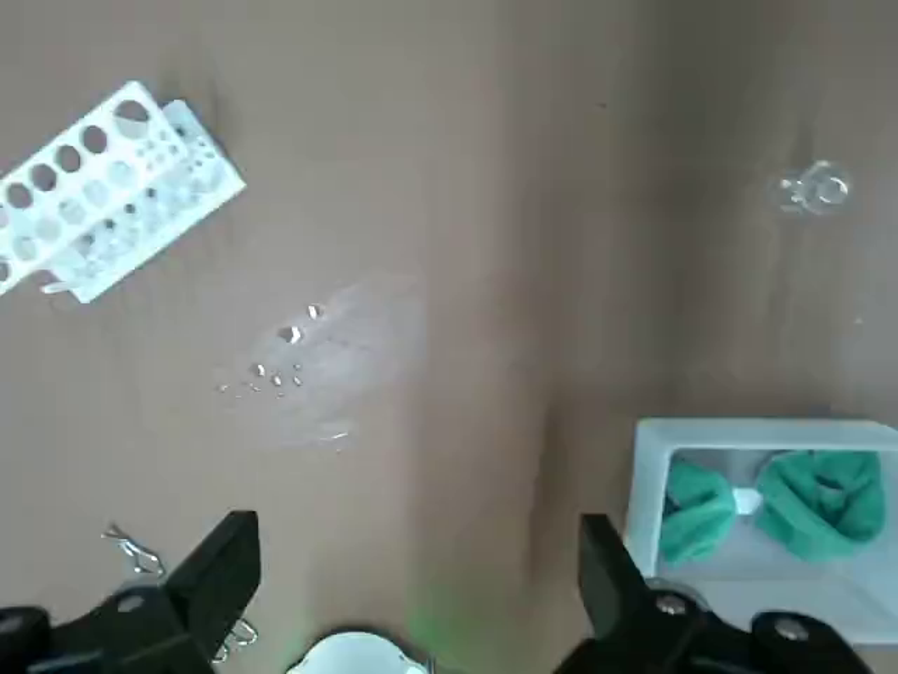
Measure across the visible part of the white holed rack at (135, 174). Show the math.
Actual size ~ 14.6 cm
Edge pixels: (51, 142), (141, 263)
Apparent size = sqrt((141 - 51)**2 + (263 - 142)**2) = 151 px
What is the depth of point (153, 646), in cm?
8.2
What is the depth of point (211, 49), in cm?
52.4
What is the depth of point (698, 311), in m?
0.614
